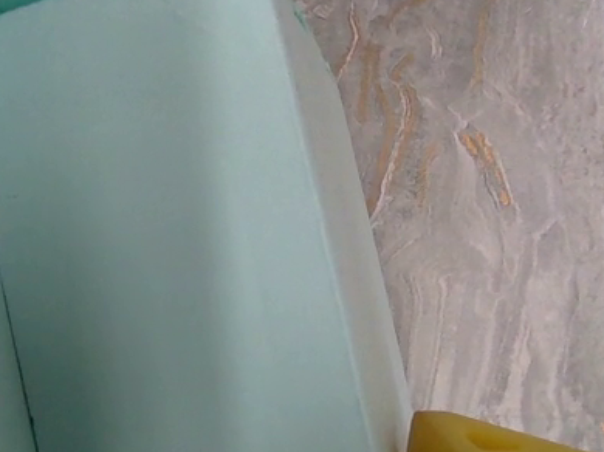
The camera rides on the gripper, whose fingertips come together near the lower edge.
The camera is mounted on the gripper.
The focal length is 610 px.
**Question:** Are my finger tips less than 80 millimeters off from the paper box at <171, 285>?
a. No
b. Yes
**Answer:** b

